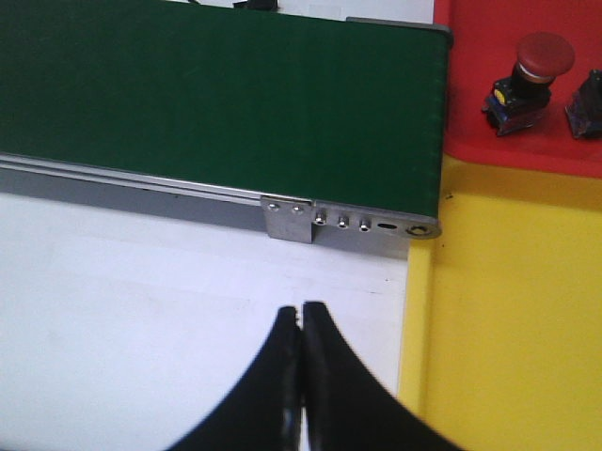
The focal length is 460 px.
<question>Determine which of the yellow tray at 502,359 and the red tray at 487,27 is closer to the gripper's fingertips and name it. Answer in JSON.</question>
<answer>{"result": "yellow tray"}</answer>
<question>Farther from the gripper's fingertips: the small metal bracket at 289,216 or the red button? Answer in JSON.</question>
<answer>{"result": "red button"}</answer>
